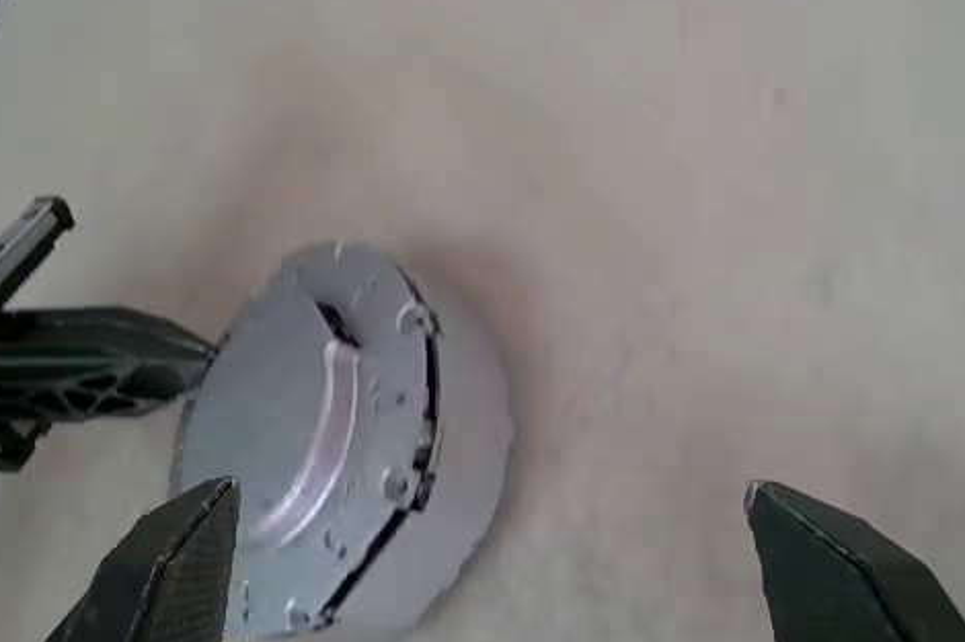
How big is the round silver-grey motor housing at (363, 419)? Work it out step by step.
True size ≈ 8.7 cm
Edge pixels: (242, 639), (436, 287)
Size in pixels = √((436 − 242)² + (639 − 287)²) = 402 px
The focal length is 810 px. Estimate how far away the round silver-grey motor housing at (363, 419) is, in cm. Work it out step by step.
Depth = focal length × true size ÷ size in pixels = 810 × 8.7 ÷ 402 = 17.5 cm
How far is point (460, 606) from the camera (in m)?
0.176
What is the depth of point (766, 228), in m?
0.154
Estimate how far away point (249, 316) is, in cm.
19.7
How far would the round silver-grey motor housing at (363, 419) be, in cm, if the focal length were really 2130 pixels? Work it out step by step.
Depth = focal length × true size ÷ size in pixels = 2130 × 8.7 ÷ 402 = 46.1 cm
